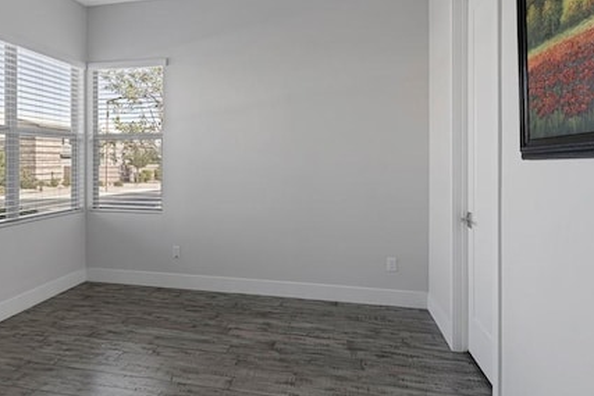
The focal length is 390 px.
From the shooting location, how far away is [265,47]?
3684 millimetres

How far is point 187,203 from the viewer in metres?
3.96

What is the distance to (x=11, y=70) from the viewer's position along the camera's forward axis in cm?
322

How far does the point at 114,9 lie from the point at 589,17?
419 cm

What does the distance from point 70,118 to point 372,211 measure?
3.20 m

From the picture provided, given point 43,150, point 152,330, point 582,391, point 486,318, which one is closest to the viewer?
point 582,391

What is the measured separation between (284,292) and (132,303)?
1.39 meters

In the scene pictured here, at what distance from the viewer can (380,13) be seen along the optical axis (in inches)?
137

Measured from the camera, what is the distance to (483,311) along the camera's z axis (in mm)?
2543

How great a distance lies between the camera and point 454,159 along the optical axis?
9.13ft

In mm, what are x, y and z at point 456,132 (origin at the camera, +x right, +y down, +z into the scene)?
(1109, -461, 2771)

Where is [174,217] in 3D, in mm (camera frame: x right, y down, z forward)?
(-1256, 192, 3996)

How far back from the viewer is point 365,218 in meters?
3.66

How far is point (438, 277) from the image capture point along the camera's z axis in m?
3.25

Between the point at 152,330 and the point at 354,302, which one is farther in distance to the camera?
the point at 354,302

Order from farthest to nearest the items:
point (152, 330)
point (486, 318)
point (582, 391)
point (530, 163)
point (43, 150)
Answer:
point (43, 150) → point (152, 330) → point (486, 318) → point (530, 163) → point (582, 391)

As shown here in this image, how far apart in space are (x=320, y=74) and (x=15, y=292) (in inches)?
129

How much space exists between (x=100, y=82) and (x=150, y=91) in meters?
0.62

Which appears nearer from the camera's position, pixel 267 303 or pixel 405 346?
pixel 405 346

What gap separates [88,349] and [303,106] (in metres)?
2.61

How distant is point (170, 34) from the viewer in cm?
386

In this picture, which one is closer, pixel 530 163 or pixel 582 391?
pixel 582 391

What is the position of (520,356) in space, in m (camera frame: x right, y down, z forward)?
(0.95, 0.67, 1.77)
